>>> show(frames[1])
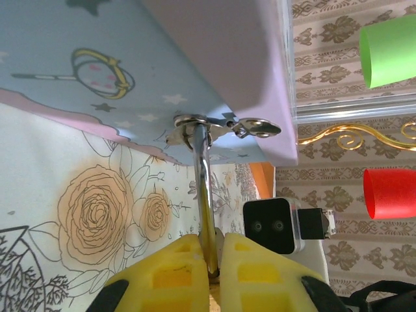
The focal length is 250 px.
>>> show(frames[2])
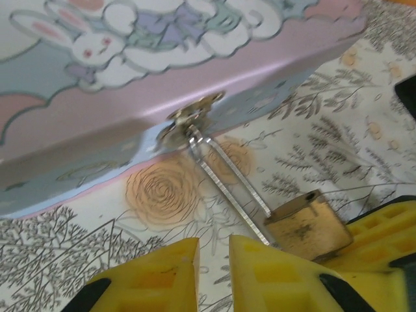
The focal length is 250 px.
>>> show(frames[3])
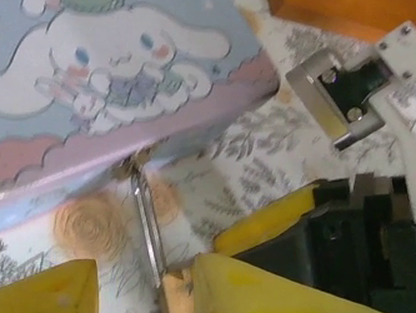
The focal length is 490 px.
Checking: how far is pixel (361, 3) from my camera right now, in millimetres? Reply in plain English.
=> Pixel (361, 3) appears at a camera distance of 442mm.
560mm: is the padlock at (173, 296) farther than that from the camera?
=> No.
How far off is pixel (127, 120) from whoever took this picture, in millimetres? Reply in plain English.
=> Pixel (127, 120) appears at a camera distance of 200mm.
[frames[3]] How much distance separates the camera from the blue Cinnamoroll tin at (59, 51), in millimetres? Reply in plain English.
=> The camera is separated from the blue Cinnamoroll tin at (59, 51) by 196mm.
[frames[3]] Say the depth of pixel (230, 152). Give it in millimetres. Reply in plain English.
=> Seen from the camera, pixel (230, 152) lies at a depth of 319mm.
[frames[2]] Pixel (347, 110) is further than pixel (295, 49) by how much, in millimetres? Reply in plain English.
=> The difference in camera distance, pixel (347, 110) minus pixel (295, 49), is 99mm.
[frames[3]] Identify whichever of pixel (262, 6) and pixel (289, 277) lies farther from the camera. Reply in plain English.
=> As for pixel (262, 6) and pixel (289, 277), the farther away is pixel (262, 6).
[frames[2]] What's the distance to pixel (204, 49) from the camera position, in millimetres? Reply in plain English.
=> Measured from the camera, pixel (204, 49) is 79mm away.
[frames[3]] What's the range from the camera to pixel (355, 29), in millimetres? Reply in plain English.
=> The depth of pixel (355, 29) is 430mm.
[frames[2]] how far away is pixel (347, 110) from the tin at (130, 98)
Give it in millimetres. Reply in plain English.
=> Between the tin at (130, 98) and pixel (347, 110), the distance is 173mm.
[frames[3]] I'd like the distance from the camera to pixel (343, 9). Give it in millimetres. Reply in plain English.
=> Seen from the camera, pixel (343, 9) lies at a depth of 423mm.
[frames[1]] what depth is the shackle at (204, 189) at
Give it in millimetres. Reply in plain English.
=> Seen from the camera, the shackle at (204, 189) lies at a depth of 78mm.
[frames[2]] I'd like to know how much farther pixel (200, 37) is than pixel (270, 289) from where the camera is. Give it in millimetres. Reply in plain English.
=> Along the depth axis, pixel (200, 37) lies beyond pixel (270, 289) by 22mm.
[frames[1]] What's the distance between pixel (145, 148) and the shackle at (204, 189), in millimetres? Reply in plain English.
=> The Euclidean distance from pixel (145, 148) to the shackle at (204, 189) measures 55mm.
